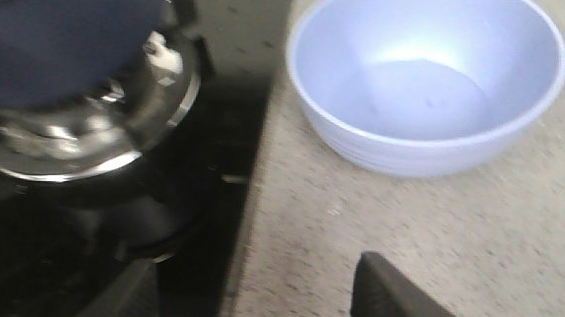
Along the gripper's own axes, the light blue bowl at (422, 70) is offset from the fingertips by 12 centimeters to the right, 1 centimeter up and 24 centimeters forward.
